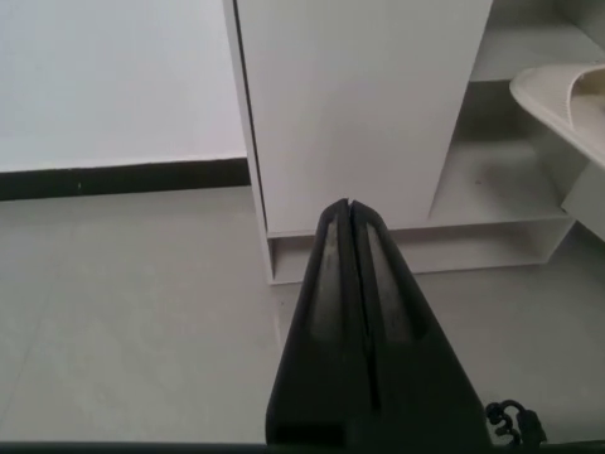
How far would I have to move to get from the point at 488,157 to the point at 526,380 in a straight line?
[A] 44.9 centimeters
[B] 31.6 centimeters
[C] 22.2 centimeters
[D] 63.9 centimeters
B
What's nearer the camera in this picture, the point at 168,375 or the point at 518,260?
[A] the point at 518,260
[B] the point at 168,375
B
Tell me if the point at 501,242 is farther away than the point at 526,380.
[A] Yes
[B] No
A
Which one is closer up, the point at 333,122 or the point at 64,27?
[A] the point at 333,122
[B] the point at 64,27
A
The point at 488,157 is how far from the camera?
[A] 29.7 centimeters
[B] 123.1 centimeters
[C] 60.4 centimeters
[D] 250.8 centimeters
C
